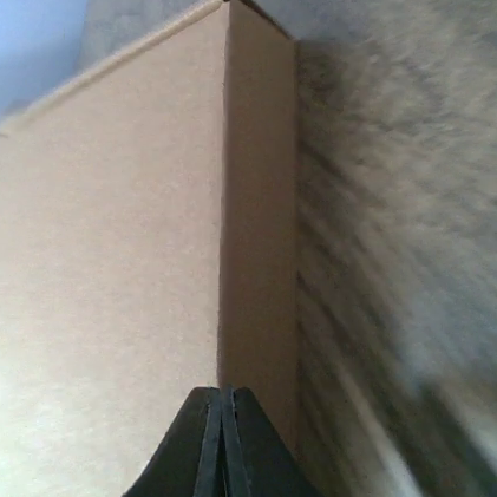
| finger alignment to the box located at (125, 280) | left: 0.03 metres; up: 0.00 metres |
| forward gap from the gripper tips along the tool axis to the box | 0.05 metres |
